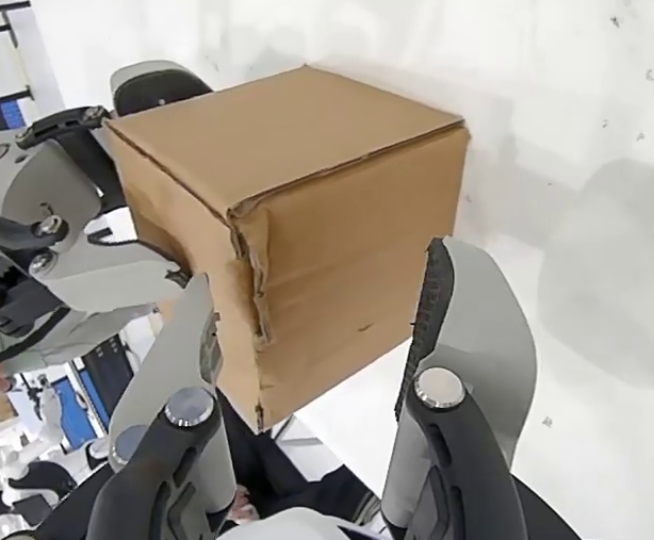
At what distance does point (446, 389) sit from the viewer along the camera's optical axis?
8.3cm

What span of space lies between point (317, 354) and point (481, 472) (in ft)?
0.31

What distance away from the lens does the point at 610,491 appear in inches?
6.35

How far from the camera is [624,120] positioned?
0.376ft

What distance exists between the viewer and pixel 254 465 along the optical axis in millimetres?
1221

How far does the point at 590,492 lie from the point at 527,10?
0.499ft

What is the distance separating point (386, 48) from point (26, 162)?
0.451 ft

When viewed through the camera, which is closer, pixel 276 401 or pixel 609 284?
pixel 609 284

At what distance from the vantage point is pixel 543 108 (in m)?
0.13

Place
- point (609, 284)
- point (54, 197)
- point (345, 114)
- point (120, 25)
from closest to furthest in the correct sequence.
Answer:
1. point (609, 284)
2. point (345, 114)
3. point (54, 197)
4. point (120, 25)

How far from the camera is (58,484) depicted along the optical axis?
100.04 inches

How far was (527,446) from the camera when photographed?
186mm

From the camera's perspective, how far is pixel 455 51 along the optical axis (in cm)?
14.4

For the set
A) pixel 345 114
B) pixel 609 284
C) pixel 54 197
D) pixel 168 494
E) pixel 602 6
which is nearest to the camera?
pixel 168 494

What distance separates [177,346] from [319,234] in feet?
0.16

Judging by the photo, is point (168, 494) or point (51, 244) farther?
point (51, 244)

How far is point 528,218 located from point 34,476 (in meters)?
3.13

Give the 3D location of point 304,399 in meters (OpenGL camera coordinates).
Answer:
(-0.011, -0.045, -0.172)

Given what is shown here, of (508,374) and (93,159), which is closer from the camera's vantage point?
(508,374)

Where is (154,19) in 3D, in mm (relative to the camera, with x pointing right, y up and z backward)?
(-105, 145, -299)

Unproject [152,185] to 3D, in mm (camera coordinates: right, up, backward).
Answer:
(-52, 23, -146)

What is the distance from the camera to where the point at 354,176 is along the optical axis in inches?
5.10
